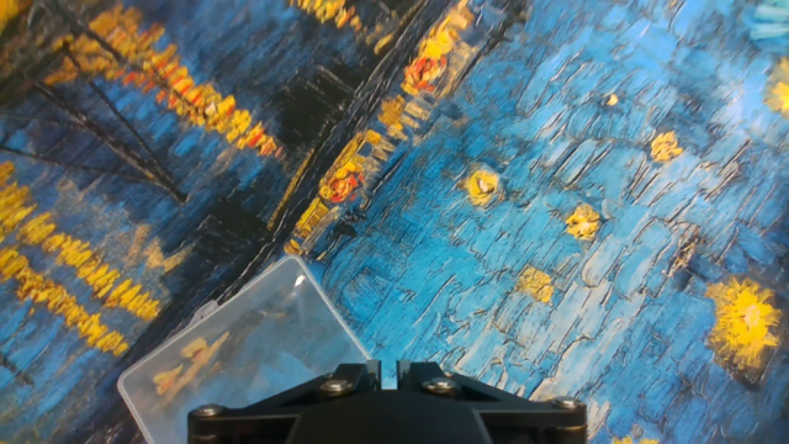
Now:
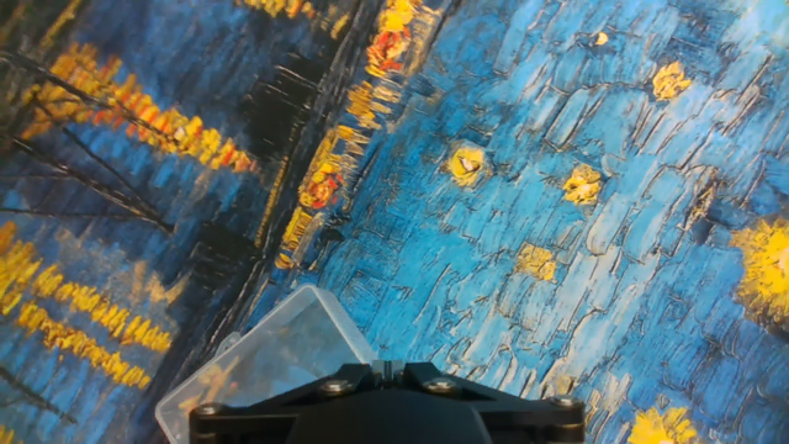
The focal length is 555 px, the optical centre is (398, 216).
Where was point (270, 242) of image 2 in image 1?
[283, 227]
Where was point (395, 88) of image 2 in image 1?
[425, 106]
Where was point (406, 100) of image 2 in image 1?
[434, 119]
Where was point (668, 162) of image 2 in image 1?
[658, 215]
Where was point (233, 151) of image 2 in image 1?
[261, 134]
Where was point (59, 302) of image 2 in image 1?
[46, 253]
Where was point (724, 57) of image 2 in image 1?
[711, 134]
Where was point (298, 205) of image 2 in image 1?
[317, 196]
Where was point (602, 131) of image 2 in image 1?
[604, 178]
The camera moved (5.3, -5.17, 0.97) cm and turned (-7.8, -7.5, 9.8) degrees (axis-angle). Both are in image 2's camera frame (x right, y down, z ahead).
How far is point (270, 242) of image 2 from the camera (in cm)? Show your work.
Match in image 1: (283, 227)
Lens distortion: small
With the camera's turn undone = (283, 227) rotated by (7.8, 7.5, -9.8) degrees = (354, 165)
Disparity in x = 354 - 270 = 84 px
Pixels from centre = 354 - 398 = -44 px
Depth = (focal length * move right - pixels from centre * move ahead) / disparity = (555 * 5.3 - (-44) * 0.97) / 84 = (2941.5 - (-42.68)) / 84 = 2984.18 / 84 = 35.5 cm
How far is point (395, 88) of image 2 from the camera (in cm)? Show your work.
Match in image 1: (425, 106)
Lens distortion: small
With the camera's turn undone = (425, 106) rotated by (7.8, 7.5, -9.8) degrees = (474, 13)
Disparity in x = 474 - 395 = 79 px
Pixels from centre = 474 - 398 = 76 px
Depth = (focal length * move right - pixels from centre * move ahead) / disparity = (555 * 5.3 - 76 * 0.97) / 79 = (2941.5 - 73.72) / 79 = 2867.78 / 79 = 36.3 cm
